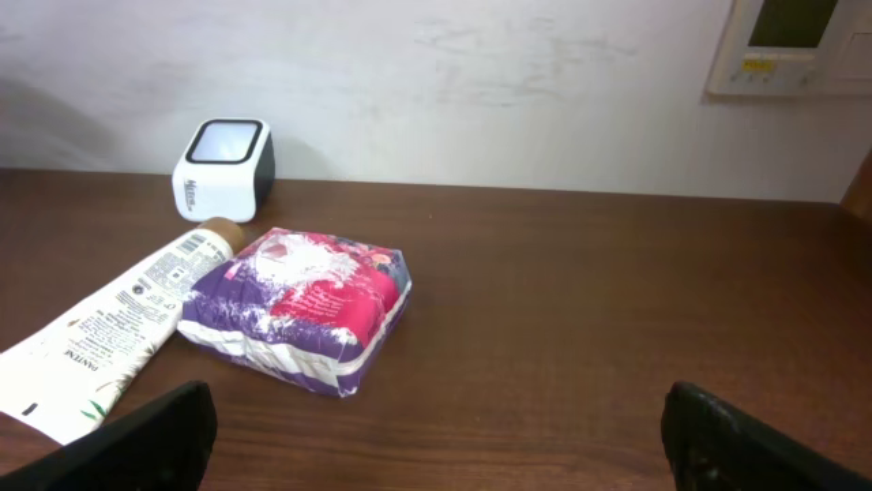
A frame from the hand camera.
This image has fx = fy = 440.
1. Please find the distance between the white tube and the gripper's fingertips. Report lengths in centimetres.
The separation between the fingertips and the white tube measures 28.9 cm.
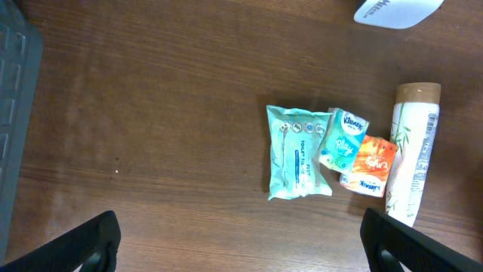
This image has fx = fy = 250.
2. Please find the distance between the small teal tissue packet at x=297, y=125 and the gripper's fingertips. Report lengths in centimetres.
The separation between the fingertips and the small teal tissue packet at x=297, y=125 measures 22.6 cm.
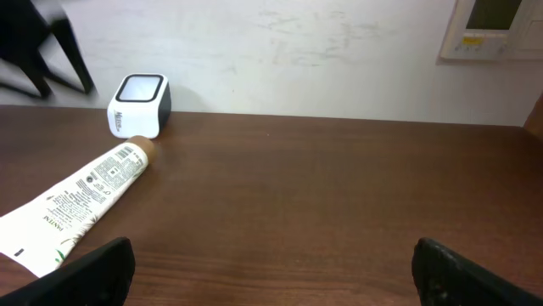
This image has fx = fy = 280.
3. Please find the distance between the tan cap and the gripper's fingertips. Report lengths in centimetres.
The separation between the fingertips and the tan cap measures 36.0 cm.
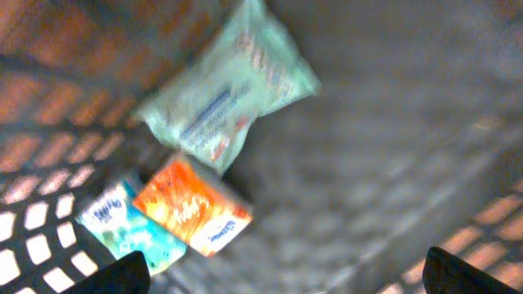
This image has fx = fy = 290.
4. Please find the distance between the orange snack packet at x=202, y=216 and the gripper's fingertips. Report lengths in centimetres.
The separation between the fingertips and the orange snack packet at x=202, y=216 measures 13.7 cm.
